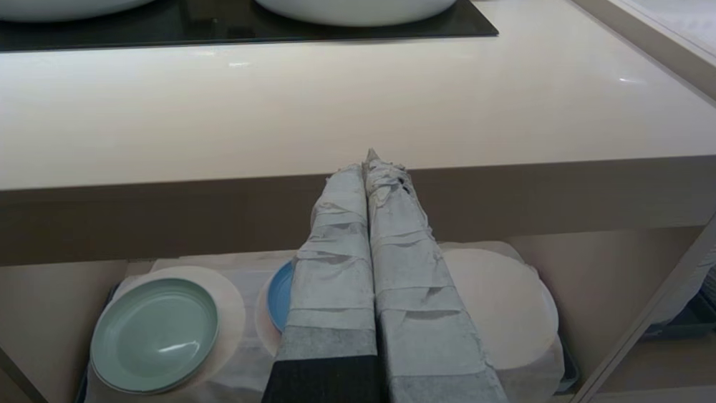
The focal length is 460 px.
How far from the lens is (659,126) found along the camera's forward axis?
0.450 m

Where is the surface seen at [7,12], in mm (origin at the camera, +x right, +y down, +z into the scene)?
(-453, -245, 563)

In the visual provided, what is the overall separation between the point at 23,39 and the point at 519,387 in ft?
2.762

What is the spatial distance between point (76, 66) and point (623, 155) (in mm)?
569

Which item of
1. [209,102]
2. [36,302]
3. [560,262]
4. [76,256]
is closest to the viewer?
[76,256]

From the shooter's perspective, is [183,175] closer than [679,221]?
Yes

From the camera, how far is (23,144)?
386 millimetres

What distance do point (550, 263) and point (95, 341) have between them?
75.0cm

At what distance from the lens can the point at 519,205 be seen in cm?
42.4

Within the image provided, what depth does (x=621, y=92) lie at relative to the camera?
0.497m

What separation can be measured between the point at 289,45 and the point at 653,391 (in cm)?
81.9

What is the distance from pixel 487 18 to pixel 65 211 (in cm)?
56.0

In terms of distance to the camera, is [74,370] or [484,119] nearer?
[484,119]

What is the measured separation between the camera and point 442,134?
42.4cm

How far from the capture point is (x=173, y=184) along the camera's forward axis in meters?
0.359

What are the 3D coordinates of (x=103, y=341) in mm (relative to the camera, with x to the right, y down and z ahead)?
(-390, 214, 678)

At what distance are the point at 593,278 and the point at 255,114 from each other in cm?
55.7

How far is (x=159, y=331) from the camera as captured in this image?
70.4 cm

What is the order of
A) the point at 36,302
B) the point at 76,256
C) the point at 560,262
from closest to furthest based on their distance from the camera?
1. the point at 76,256
2. the point at 36,302
3. the point at 560,262

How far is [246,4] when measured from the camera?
2.144 ft

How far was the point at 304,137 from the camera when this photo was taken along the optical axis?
41.2cm

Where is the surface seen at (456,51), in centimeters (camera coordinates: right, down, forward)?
(11.8, -18.1, 56.4)

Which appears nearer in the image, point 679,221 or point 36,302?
point 679,221
